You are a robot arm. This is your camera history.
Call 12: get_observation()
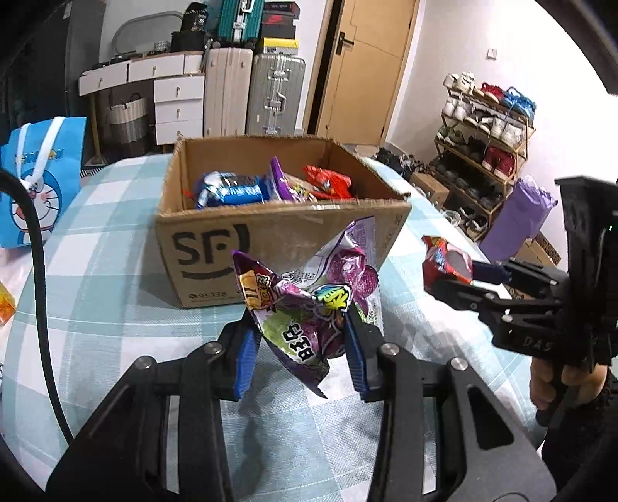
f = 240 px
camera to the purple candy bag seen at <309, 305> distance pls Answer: ~10.2 cm
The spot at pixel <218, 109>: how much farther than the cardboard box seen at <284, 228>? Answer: ~142.4 cm
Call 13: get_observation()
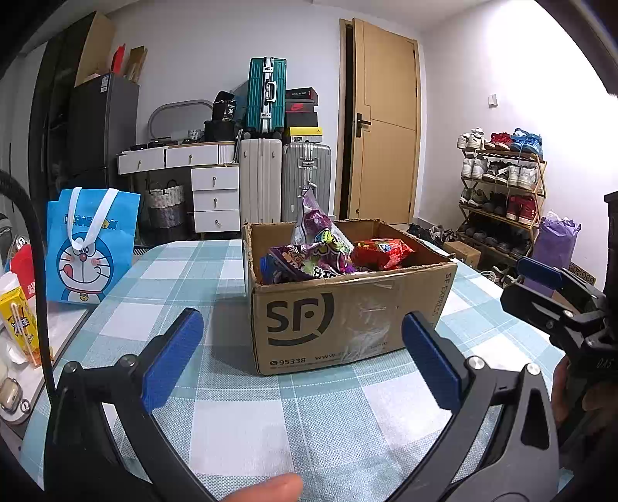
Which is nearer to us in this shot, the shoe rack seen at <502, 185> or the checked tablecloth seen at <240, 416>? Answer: the checked tablecloth
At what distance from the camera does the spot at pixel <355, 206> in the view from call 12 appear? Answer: ~18.8 cm
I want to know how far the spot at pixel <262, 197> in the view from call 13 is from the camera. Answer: ~197.1 cm
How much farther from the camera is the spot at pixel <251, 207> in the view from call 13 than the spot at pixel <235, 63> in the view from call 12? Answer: 66.2 cm
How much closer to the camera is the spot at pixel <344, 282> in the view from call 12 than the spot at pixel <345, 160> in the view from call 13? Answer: 251.8 cm
